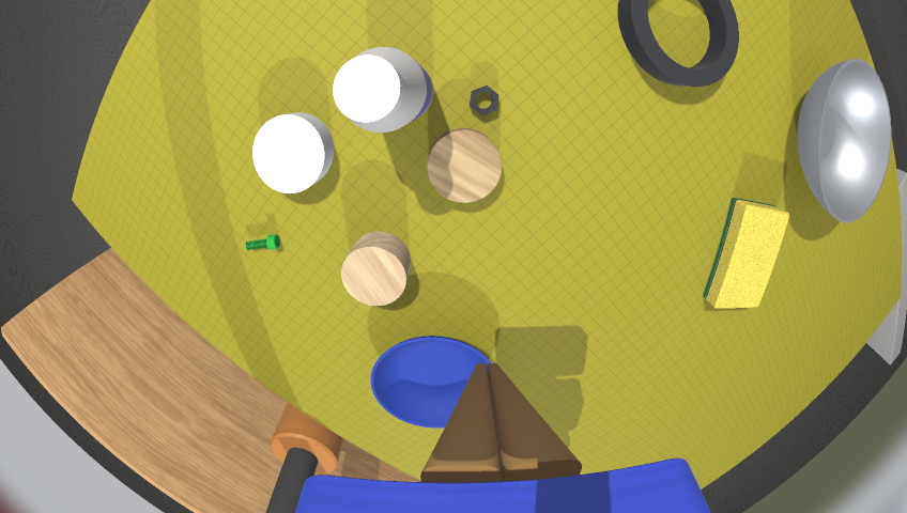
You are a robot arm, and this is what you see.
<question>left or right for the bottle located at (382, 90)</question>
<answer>Left</answer>
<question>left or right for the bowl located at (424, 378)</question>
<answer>Left</answer>
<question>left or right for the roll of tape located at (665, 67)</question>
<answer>Right</answer>
